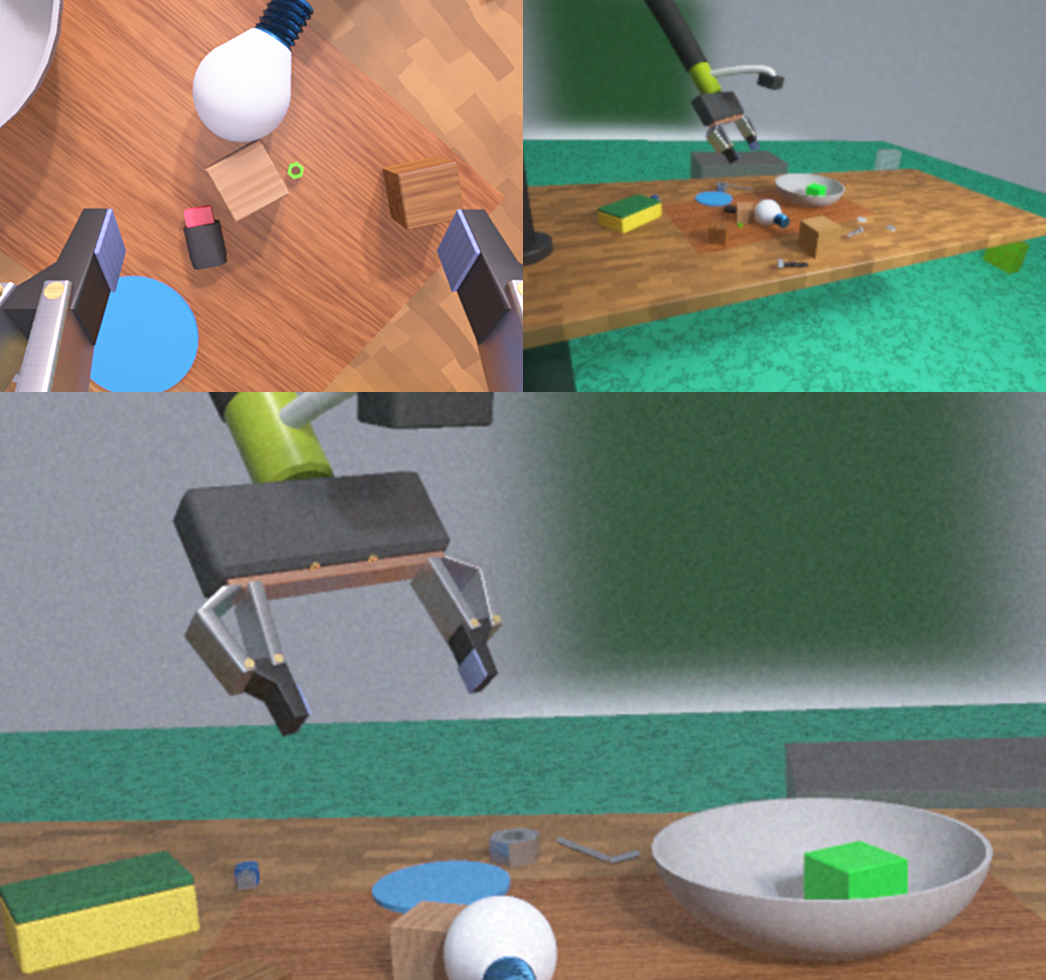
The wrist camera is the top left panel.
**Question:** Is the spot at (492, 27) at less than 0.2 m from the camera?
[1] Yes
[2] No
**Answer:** 2

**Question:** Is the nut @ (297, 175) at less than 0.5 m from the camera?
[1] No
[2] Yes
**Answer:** 2

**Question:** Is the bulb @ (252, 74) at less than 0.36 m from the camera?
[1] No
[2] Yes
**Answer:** 2

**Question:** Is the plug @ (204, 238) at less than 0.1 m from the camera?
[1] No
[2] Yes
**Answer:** 1

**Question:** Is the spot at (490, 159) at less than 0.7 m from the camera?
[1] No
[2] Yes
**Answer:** 2

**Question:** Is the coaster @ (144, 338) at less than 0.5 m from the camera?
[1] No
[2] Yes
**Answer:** 2

